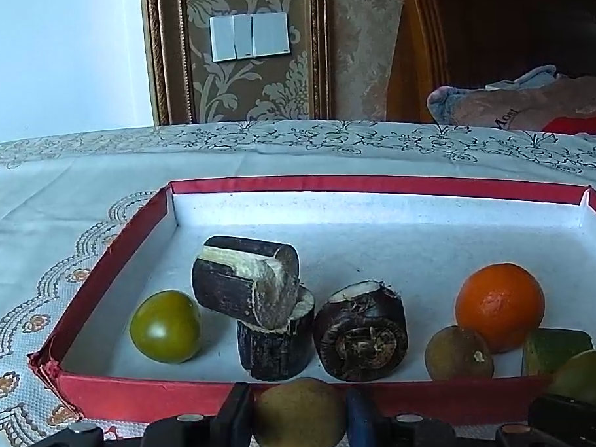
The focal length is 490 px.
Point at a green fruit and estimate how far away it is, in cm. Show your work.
Location: (164, 324)
Endpoints: (164, 290), (164, 362)
Size in the image = 362 - 290 = 72 px
True size ≈ 3.3 cm
Distance = focal length · true size / size in the image = 490 · 3.3 / 72 = 22.5 cm
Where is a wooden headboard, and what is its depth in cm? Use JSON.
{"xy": [476, 23], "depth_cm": 117.4}
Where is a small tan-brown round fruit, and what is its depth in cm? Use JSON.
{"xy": [298, 419], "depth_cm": 13.7}
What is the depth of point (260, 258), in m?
0.189
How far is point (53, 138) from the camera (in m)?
0.628
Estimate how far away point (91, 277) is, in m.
0.238
